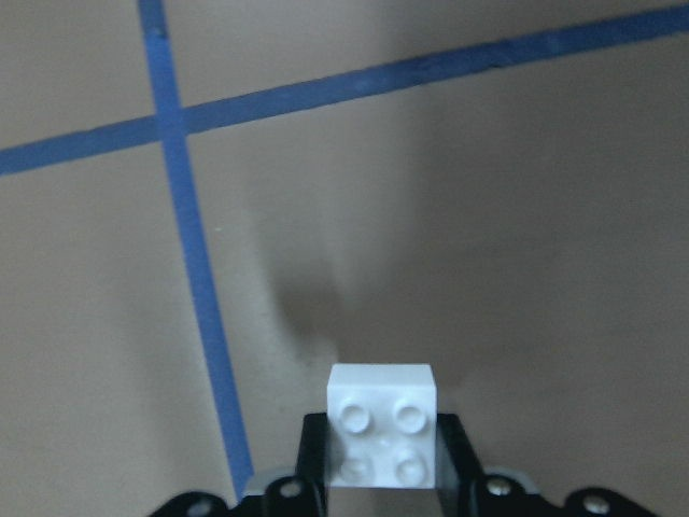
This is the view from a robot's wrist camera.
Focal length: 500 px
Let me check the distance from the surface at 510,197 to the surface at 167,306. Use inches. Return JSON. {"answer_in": 5.6}
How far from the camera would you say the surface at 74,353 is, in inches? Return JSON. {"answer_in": 8.2}
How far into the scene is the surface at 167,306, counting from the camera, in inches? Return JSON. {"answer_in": 8.0}
